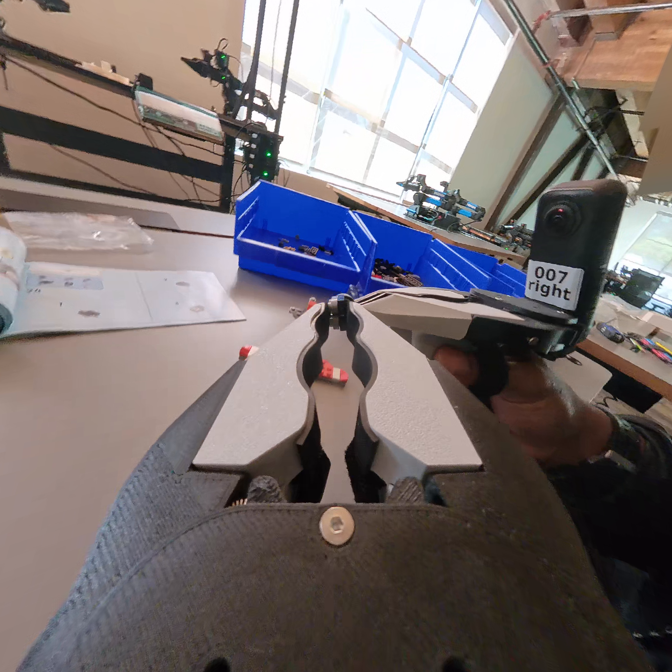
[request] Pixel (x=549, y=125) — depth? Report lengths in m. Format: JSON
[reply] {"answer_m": 4.433}
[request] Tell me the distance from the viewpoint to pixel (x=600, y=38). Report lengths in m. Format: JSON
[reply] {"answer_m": 3.524}
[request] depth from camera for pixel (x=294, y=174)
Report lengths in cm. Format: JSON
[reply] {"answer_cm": 281.3}
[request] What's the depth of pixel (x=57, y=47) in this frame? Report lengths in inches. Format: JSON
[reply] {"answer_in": 63.1}
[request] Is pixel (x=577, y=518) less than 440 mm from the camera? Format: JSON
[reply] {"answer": true}
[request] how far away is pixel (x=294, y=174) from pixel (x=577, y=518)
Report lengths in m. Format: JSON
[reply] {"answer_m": 3.196}
